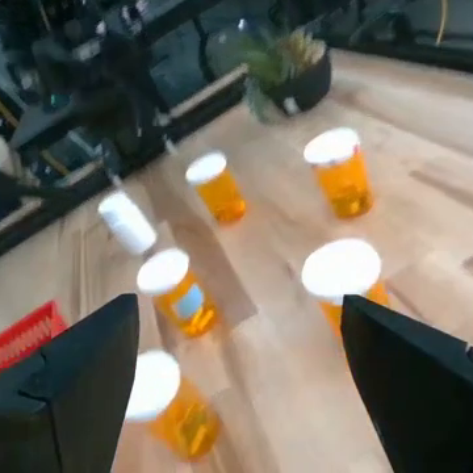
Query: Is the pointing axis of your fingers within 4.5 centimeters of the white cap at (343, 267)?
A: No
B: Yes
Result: A
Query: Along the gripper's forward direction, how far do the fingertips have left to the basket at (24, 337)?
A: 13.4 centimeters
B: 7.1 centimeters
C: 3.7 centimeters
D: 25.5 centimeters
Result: D
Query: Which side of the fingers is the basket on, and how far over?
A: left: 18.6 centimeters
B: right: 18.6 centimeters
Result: A
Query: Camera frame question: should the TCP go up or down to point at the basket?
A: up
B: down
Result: B
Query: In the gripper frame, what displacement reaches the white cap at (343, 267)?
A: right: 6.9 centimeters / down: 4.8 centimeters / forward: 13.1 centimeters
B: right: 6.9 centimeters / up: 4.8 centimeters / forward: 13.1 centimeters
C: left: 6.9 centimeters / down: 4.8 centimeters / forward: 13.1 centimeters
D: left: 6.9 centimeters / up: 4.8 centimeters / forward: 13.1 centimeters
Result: A
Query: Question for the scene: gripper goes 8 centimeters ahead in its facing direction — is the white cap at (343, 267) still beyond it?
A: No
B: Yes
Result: B
